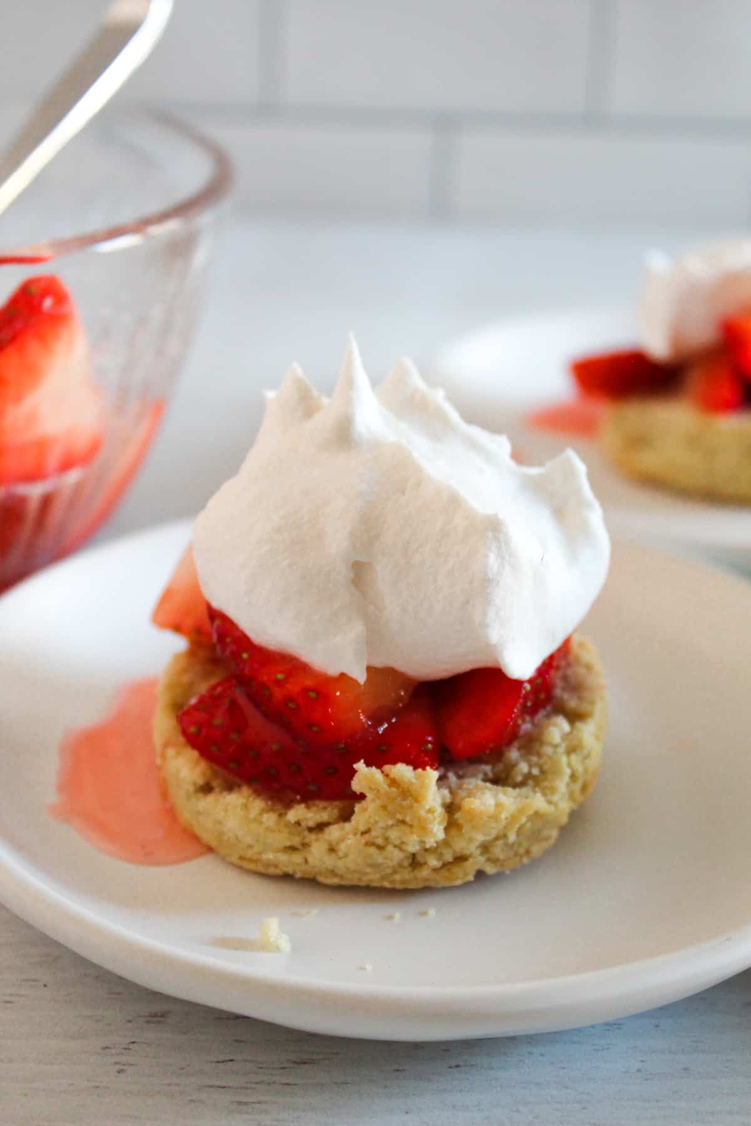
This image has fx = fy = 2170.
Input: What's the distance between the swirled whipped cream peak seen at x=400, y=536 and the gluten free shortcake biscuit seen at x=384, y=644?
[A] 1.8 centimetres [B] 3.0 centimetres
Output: [A] 1.8 centimetres
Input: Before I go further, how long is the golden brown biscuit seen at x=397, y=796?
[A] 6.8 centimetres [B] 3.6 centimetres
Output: [A] 6.8 centimetres
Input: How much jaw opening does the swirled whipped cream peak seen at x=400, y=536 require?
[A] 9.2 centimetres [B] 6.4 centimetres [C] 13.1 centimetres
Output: [B] 6.4 centimetres
